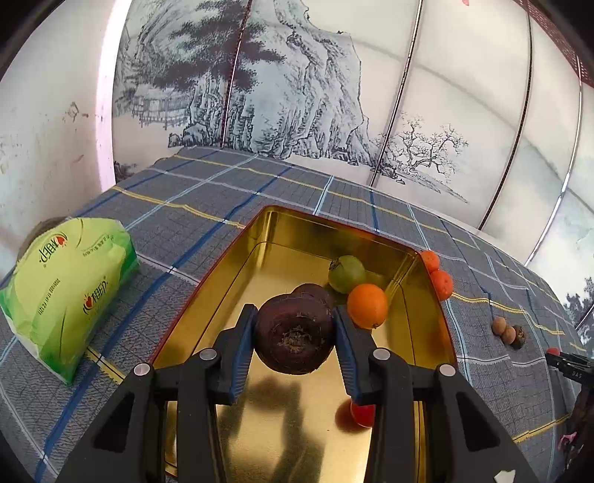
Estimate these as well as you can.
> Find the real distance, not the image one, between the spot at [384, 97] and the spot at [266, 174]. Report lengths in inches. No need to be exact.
Close to 17 inches.
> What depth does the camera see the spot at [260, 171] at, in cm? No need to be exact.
46 centimeters from the camera.
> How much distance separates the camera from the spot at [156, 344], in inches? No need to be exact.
About 5 inches from the camera.
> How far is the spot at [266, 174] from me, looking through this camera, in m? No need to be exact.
Estimated at 0.45 meters.
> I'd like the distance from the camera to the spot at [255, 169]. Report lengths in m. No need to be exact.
0.47 meters from the camera.
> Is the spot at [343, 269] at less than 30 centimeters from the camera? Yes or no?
yes
